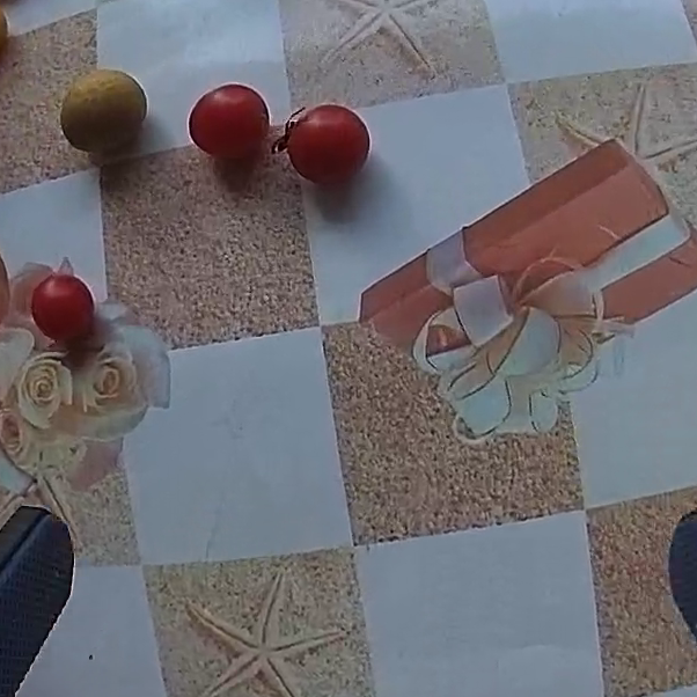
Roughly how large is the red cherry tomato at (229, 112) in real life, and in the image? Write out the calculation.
Actual size: about 2.1 cm
Edges: (229, 85), (229, 158)
Apparent size = 158 - 85 = 73 px
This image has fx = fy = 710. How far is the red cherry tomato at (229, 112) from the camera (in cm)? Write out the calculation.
Depth = focal length * actual size / apparent size = 710 * 2.1 / 73 = 20.4 cm
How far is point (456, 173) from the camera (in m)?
0.20
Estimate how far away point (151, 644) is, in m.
0.20
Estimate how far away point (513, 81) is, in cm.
20.4
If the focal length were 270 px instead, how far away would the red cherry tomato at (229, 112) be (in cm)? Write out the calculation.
Depth = focal length * actual size / apparent size = 270 * 2.1 / 73 = 7.8 cm
